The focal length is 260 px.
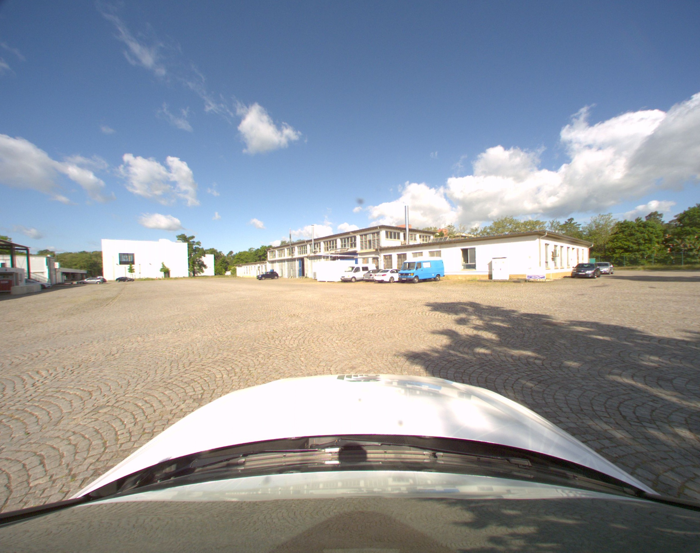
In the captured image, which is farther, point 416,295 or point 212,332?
point 416,295

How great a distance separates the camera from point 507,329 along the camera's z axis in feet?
22.4

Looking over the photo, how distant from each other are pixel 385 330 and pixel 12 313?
752 inches

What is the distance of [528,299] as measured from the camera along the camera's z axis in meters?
12.1

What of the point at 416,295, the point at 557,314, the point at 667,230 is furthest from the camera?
the point at 667,230

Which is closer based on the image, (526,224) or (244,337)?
(244,337)

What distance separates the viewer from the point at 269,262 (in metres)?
66.9

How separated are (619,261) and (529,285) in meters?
53.8

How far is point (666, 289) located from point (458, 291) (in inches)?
386

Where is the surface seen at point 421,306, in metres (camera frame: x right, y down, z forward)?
(2.66, 1.26, 10.50)

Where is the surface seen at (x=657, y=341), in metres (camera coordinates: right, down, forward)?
(6.15, 1.33, 5.31)

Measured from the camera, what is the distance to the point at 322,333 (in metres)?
6.69

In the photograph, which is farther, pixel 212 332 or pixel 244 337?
pixel 212 332

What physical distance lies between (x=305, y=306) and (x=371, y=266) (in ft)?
72.3

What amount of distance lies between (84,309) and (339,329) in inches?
579

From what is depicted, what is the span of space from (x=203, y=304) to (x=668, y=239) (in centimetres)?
7872

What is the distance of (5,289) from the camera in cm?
2954

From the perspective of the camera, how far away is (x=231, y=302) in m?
12.9

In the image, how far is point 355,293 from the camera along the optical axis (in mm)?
15882

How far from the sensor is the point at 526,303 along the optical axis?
36.3 feet

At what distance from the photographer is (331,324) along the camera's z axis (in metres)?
7.59

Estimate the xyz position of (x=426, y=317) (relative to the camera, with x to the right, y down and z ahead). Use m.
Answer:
(2.37, 1.38, 8.66)

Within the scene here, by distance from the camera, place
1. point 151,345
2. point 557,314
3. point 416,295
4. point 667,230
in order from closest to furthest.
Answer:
point 151,345 < point 557,314 < point 416,295 < point 667,230
